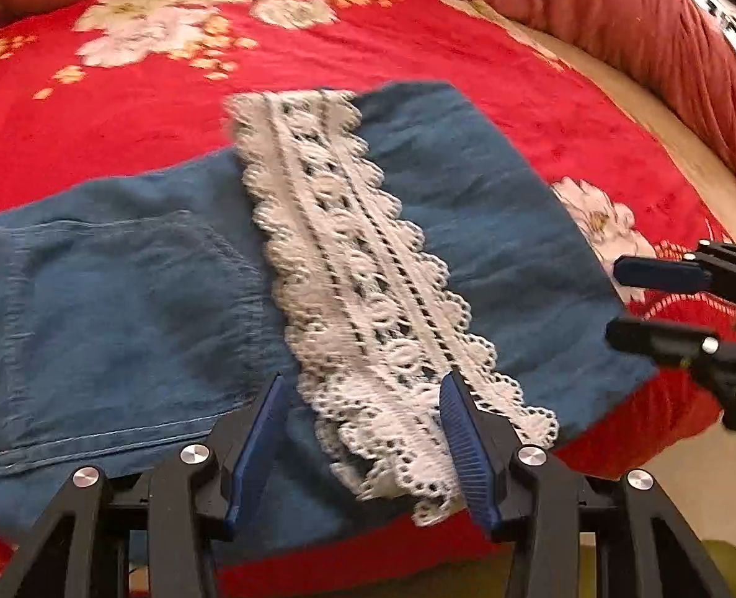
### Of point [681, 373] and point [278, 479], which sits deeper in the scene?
point [681, 373]

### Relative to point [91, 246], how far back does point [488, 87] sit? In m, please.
~0.193 metres

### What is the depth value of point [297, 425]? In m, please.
~0.124 metres

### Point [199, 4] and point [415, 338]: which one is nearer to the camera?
point [415, 338]

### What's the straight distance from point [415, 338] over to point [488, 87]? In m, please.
~0.304 metres

